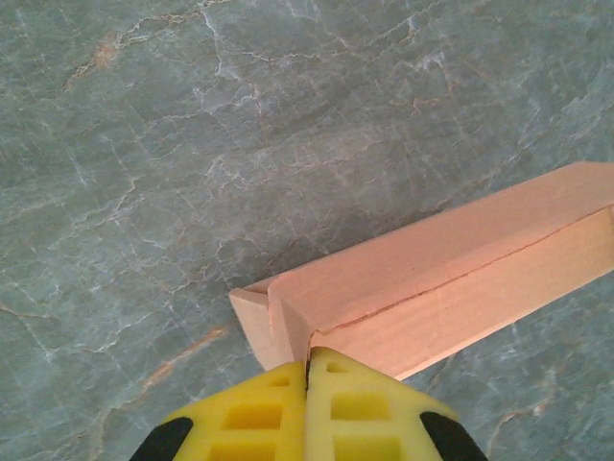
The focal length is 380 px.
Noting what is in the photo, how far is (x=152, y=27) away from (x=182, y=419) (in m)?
0.224

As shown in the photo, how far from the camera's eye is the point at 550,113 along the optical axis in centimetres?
28.6

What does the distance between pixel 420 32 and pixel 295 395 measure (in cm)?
26.9

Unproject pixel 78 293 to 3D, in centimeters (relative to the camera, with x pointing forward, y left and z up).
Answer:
(19.8, 11.9, -3.3)

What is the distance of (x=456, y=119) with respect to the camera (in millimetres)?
264

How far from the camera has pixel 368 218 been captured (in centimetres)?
24.3

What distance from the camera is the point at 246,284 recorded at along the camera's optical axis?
22.0 cm

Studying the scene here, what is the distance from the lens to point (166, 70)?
0.217 m

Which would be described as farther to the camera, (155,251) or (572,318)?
(572,318)

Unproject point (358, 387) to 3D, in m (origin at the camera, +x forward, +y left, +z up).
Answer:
(0.073, -0.011, -0.030)

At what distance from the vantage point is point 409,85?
25.7 centimetres

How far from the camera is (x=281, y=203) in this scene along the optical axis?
22.9 centimetres

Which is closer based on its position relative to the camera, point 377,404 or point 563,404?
point 377,404

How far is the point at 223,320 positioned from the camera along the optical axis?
216 millimetres

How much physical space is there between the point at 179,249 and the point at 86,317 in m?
0.059

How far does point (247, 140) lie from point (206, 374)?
5.39 inches

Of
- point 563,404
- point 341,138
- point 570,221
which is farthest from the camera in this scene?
point 563,404

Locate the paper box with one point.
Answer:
(441,269)
